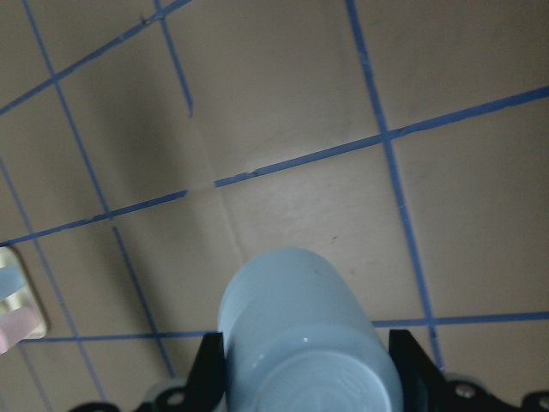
Prompt: How much distance separates the camera from the surface at [280, 255]?
A) 7.7in
B) 12.9in
Response: A

Prompt: Let me know how far beyond the surface at [174, 19] the surface at [94, 316] sits along the viewing direction.
A) 2.1in
B) 3.7in
C) 6.4in
D) 11.2in
Response: D

Prompt: Work out how far the surface at [401, 300] is from the camera's viewpoint.
A) 49.5in
B) 20.2in
C) 31.7in
D) 12.9in
Response: B

Prompt: the depth at the surface at [138, 258]?
A) 106.0in
B) 54.1in
C) 27.6in
Response: C

Prompt: Is the surface at [217, 283] out past 13in from the camera?
A) No
B) Yes
Response: B

Prompt: How far off is the surface at [425, 172] from whoever took this picture?
A) 17.8in
B) 4.9in
C) 9.3in
Response: A

